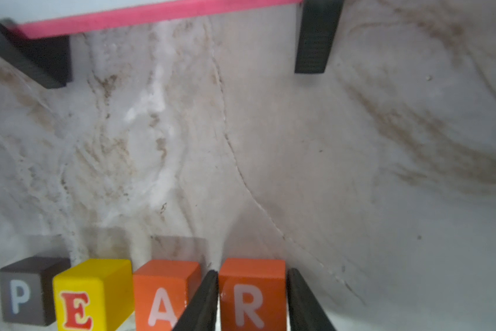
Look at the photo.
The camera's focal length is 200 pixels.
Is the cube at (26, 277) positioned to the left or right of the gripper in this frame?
Left
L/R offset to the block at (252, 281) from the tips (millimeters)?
Left by 1 millimetre
